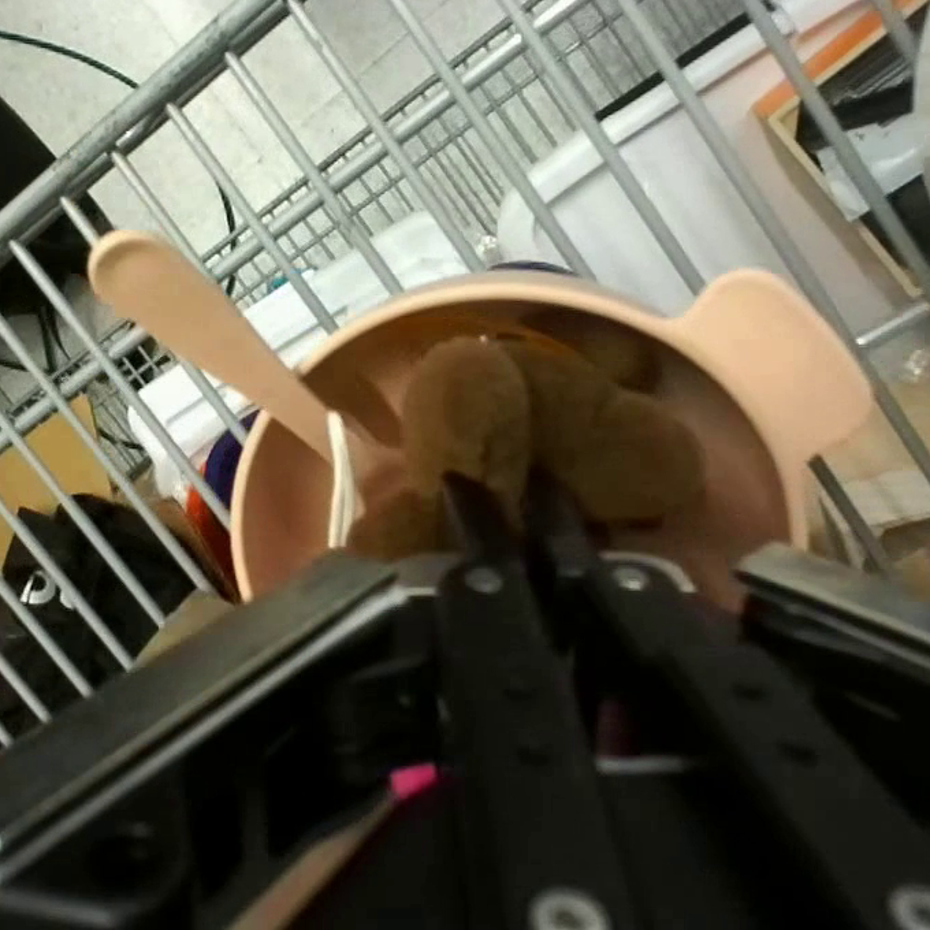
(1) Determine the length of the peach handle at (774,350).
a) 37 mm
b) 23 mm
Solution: a)
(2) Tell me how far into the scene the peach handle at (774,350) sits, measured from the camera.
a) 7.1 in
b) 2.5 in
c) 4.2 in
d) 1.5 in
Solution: a)
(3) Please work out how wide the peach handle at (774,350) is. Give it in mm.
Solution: 19 mm
